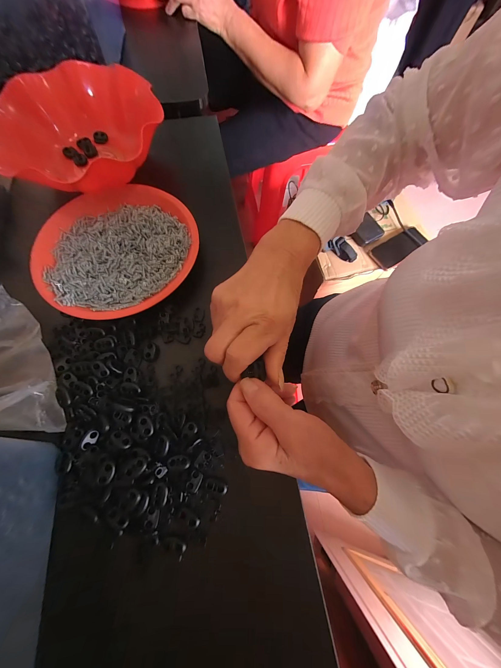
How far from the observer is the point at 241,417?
187mm

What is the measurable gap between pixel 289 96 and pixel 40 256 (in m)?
0.67

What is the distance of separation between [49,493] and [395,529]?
288 mm

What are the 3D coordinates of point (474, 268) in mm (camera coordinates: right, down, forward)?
(153, -44, 162)

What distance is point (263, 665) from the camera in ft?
0.79

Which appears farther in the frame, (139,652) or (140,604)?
(140,604)

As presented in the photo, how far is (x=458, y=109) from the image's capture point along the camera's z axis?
194 millimetres

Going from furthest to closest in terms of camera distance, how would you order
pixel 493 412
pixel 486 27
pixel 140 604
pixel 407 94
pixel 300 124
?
pixel 300 124 → pixel 140 604 → pixel 407 94 → pixel 486 27 → pixel 493 412

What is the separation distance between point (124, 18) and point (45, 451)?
807 millimetres

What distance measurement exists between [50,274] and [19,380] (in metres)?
0.12

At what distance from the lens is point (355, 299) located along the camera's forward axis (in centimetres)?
39.1

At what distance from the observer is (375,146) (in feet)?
0.78

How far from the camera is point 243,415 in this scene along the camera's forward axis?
0.613 ft

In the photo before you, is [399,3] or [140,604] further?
[399,3]

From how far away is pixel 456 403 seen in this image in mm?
162

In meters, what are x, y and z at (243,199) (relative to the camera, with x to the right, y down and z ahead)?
(-0.036, -0.744, 1.312)

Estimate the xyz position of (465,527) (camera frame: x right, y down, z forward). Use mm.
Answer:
(167, 150, 185)

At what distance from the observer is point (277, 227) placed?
237mm

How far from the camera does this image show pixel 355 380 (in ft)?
1.02

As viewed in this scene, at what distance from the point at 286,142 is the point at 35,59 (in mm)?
599

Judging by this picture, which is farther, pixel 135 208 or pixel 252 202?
pixel 252 202

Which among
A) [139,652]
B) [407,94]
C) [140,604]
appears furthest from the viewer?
[140,604]

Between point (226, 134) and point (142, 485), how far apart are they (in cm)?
88.6
